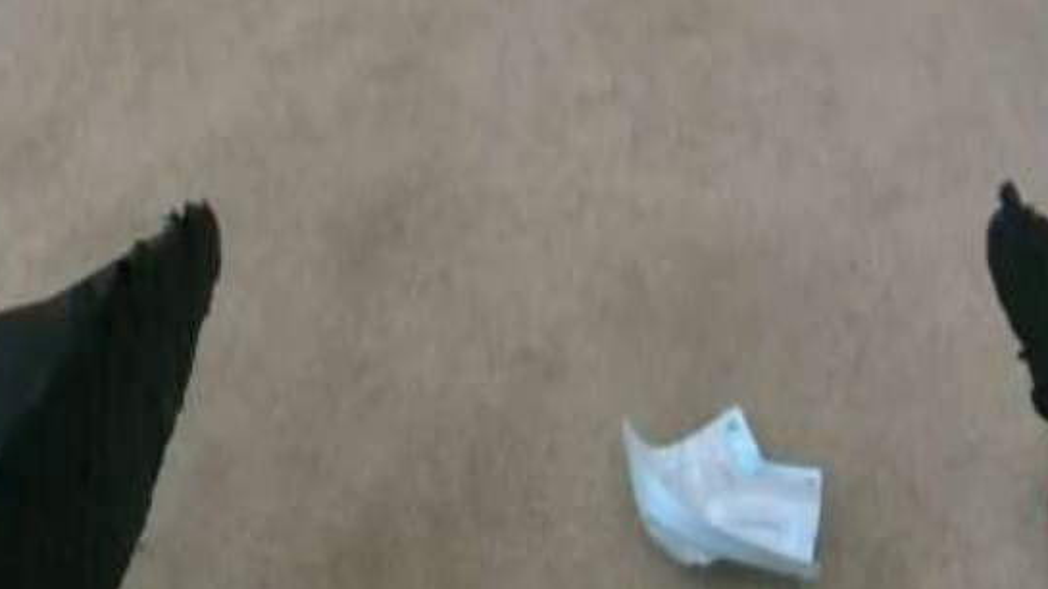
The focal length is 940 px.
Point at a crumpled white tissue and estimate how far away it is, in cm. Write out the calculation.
Position in the image: (725, 495)
Opposite edges: (627, 484), (824, 499)
Span in pixels = √((824 - 627)² + (499 - 484)²) = 198 px
True span ≈ 11.7 cm
Depth = focal length × true span / span in pixels = 940 × 11.7 / 198 = 55.5 cm
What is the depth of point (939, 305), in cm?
65.9
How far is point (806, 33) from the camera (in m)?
0.878
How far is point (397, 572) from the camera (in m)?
0.595
